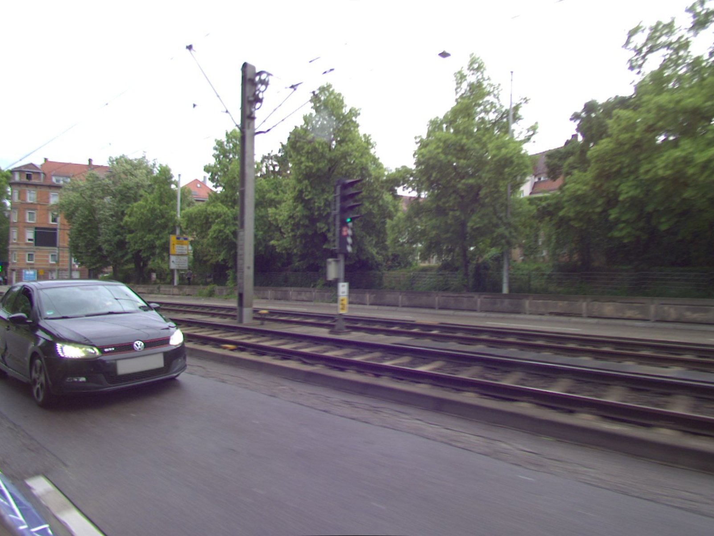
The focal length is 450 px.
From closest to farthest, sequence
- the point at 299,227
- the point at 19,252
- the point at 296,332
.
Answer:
the point at 296,332, the point at 299,227, the point at 19,252

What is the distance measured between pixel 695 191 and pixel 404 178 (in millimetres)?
11613

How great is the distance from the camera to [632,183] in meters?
16.3

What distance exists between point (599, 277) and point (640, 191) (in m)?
8.55

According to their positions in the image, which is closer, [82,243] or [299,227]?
[299,227]

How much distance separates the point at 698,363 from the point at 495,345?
10.5ft

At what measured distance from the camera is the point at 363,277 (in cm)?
3462

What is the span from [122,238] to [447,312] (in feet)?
118

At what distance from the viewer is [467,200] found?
20.1 metres

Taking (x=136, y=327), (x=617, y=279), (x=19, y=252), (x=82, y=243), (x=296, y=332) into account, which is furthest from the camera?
(x=19, y=252)

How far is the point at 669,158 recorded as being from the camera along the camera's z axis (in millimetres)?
13792

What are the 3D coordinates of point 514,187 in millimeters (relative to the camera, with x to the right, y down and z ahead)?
(7407, -3669, 20933)

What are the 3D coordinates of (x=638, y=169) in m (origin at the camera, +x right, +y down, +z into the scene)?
(10.62, -3.62, 16.74)

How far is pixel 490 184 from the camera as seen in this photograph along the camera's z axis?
18643 mm

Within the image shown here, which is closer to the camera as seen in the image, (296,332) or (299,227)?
(296,332)

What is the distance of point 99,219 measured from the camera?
46680 millimetres

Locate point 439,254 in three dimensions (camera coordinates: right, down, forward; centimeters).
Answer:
(462, -71, 2475)

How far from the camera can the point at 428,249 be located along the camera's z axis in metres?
24.4

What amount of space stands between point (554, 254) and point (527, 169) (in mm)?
8511

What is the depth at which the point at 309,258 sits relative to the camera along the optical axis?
3398cm

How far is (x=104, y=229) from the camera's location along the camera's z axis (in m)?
45.7

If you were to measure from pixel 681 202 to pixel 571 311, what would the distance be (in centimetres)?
575

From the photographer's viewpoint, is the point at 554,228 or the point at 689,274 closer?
the point at 689,274
